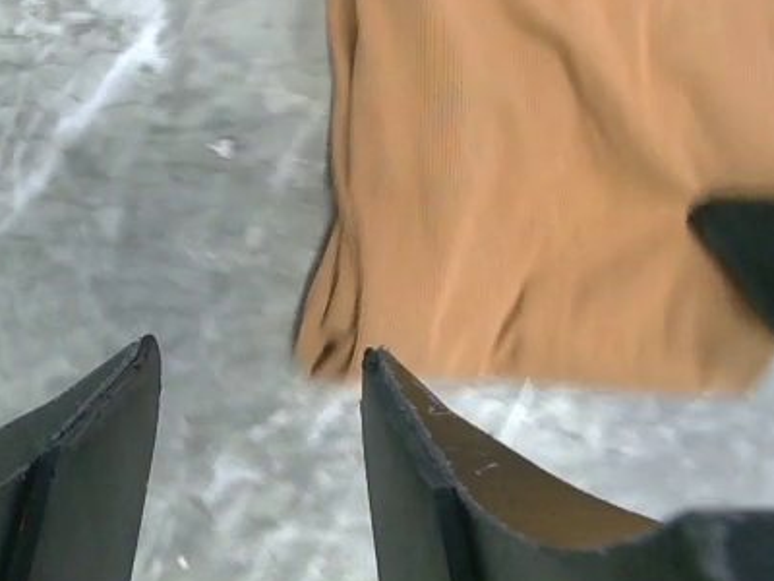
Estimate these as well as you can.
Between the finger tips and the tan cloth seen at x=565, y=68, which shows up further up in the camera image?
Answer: In the camera image, the tan cloth seen at x=565, y=68 appears further up.
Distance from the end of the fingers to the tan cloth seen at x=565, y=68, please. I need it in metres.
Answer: The tan cloth seen at x=565, y=68 lies roughly 0.19 metres from the fingertips.
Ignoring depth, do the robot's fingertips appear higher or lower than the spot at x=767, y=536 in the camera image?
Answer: The robot's fingertips are higher in the camera image.
